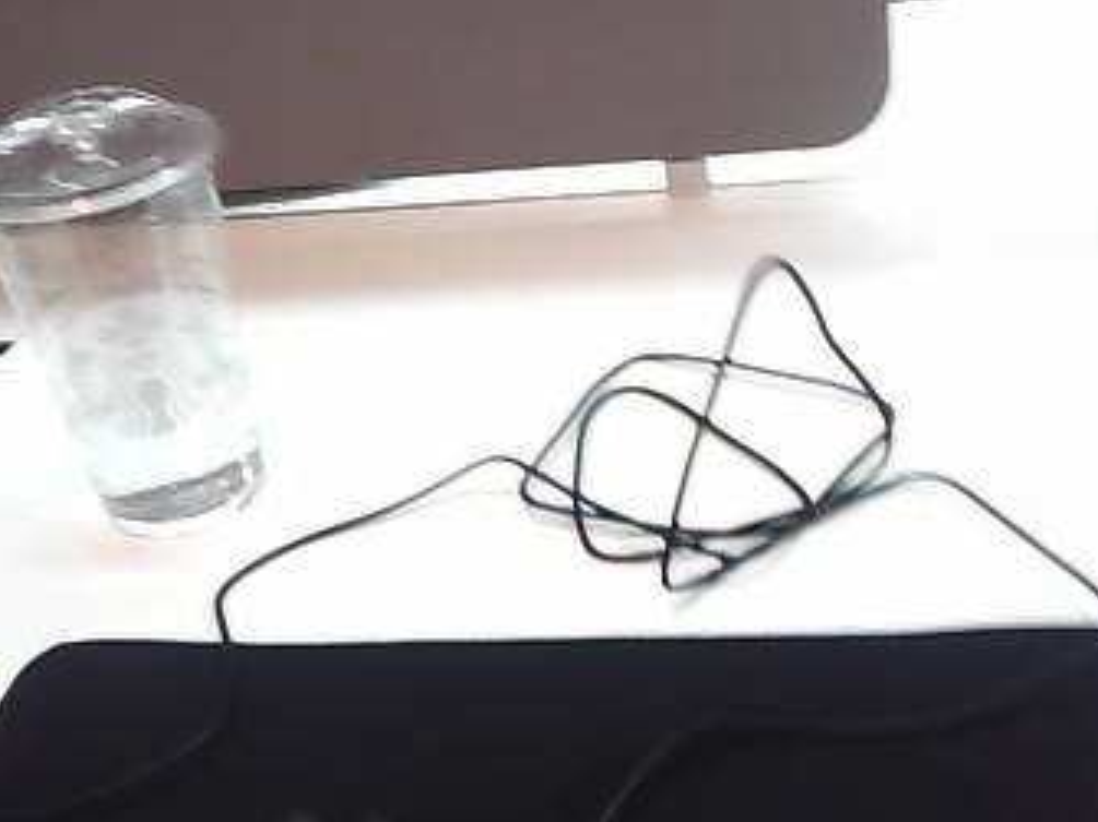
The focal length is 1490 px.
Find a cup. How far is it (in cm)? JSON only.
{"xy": [90, 198], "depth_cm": 48.8}
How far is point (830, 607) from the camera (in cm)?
47.5
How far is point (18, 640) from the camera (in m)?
0.523
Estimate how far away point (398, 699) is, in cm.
46.3
